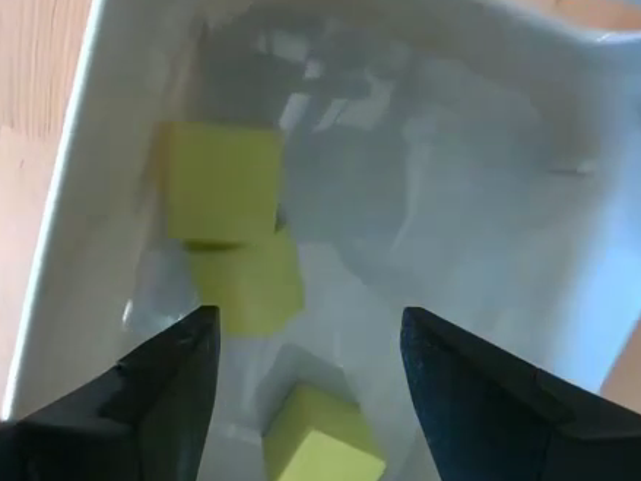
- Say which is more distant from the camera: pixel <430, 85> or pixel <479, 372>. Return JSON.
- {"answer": "pixel <430, 85>"}
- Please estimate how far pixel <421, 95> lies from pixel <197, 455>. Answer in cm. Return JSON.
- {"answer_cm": 12.7}
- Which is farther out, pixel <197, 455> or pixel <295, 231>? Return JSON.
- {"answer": "pixel <295, 231>"}
